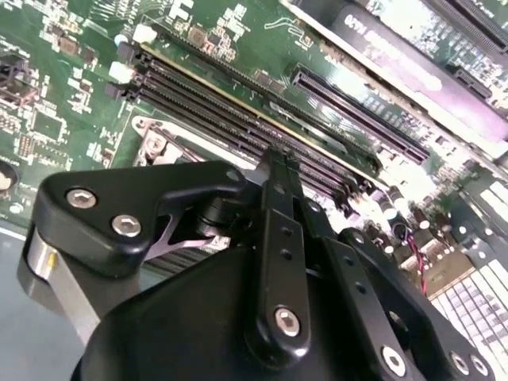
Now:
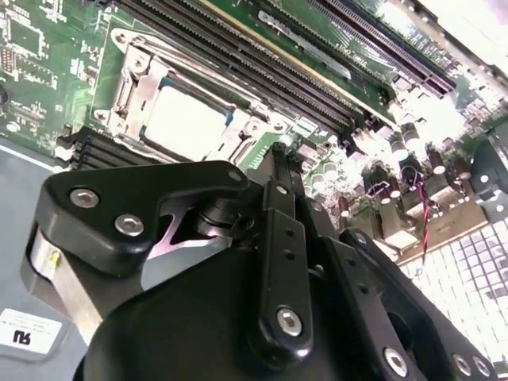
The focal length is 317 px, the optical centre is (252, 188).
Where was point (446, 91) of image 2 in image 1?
[423, 158]
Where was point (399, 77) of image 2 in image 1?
[382, 148]
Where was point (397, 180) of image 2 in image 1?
[388, 237]
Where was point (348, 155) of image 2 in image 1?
[346, 217]
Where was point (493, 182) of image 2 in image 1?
[471, 232]
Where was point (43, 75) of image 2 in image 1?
[58, 158]
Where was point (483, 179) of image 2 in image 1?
[462, 230]
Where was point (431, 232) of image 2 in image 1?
[427, 282]
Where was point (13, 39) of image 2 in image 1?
[36, 128]
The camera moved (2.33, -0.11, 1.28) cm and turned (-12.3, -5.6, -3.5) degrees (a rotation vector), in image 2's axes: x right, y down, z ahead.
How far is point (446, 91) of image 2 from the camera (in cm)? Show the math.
In image 1: (423, 158)
Lens distortion: small
Corrected for the turn = (423, 158) rotated by (12.3, 5.6, 3.5) degrees = (478, 95)
Shift in x = 478 − 446 = 32 px
Pixels from centre = 478 − 252 = 226 px
Depth = (focal length × move right − pixels from centre × move ahead) / shift = (317 × 2.33 − 226 × 1.28) / 32 = (738.61 − 289.28) / 32 = 449.33 / 32 = 14.0 cm
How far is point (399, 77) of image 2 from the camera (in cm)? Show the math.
In image 1: (382, 148)
Lens distortion: small
Corrected for the turn = (382, 148) rotated by (12.3, 5.6, 3.5) degrees = (432, 82)
Shift in x = 432 − 399 = 33 px
Pixels from centre = 432 − 252 = 180 px
Depth = (focal length × move right − pixels from centre × move ahead) / shift = (317 × 2.33 − 180 × 1.28) / 33 = (738.61 − 230.4) / 33 = 508.21 / 33 = 15.4 cm
